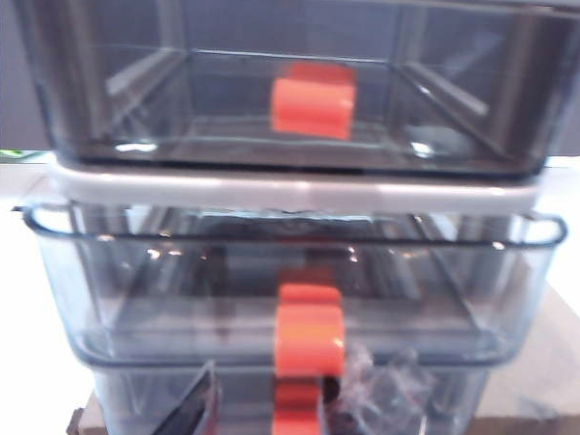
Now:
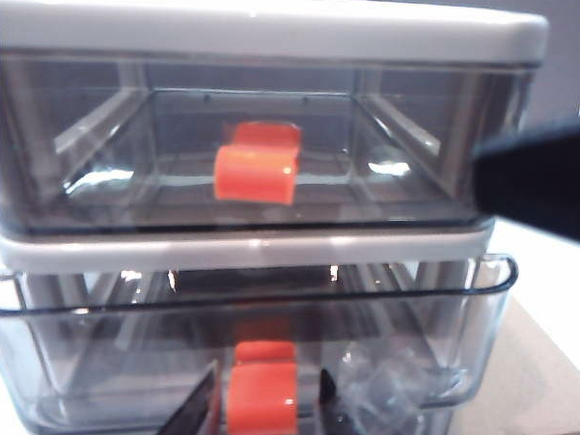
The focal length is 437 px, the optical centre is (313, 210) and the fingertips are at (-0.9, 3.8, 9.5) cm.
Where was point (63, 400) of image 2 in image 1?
[109, 334]
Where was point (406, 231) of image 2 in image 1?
[453, 183]
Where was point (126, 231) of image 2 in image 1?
[178, 165]
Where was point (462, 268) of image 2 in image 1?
[506, 226]
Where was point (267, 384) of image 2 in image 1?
[314, 325]
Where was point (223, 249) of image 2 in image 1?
[270, 188]
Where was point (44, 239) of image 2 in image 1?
[98, 169]
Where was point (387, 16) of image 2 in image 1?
out of view
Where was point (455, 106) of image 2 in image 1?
[507, 60]
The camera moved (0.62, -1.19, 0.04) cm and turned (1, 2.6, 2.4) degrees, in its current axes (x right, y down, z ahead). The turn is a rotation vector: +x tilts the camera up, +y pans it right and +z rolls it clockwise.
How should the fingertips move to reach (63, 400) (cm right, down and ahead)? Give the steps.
Same point in image 1: (109, 334)
Lens distortion: small
Corrected for the turn = (109, 334) rotated by (-1, -2.6, -2.4) degrees = (89, 354)
Disparity in y = 354 - 400 = -46 px
Pixels from centre = 354 - 210 = 144 px
Depth = (focal length × move down - pixels from centre × move ahead) / disparity = (437 × (-1.19) - 144 × 0.04) / (-46) = (-520.03 - 5.76) / (-46) = -525.79 / (-46) = 11.4 cm
Right of the camera = (x - centre x) × depth / focal length = (63 - 313) × 11.4 / 437 = -6.5 cm
Down from the camera = (y - centre y) × depth / focal length = (400 - 210) × 11.4 / 437 = 5.0 cm
Offset = (right, down, depth) - fingertips = (-6.5, 5.0, 11.4) - (-0.9, 3.8, 9.5) = (-5.6, 1.2, 1.9) cm
If I closed now, would that point be between the fingertips? no
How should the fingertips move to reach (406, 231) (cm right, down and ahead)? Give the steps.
Same point in image 1: (453, 183)
Lens distortion: small
Corrected for the turn = (453, 183) rotated by (-1, -2.6, -2.4) degrees = (430, 186)
Disparity in y = 186 - 231 = -45 px
Pixels from centre = 186 - 210 = -24 px
Depth = (focal length × move down - pixels from centre × move ahead) / disparity = (437 × (-1.19) - (-24) × 0.04) / (-45) = (-520.03 - (-0.96)) / (-45) = -519.07 / (-45) = 11.5 cm
Right of the camera = (x - centre x) × depth / focal length = (406 - 313) × 11.5 / 437 = 2.4 cm
Down from the camera = (y - centre y) × depth / focal length = (231 - 210) × 11.5 / 437 = 0.6 cm
Offset = (right, down, depth) - fingertips = (2.4, 0.6, 11.5) - (-0.9, 3.8, 9.5) = (3.3, -3.2, 2.0) cm
If I closed now, would that point be between the fingertips? no
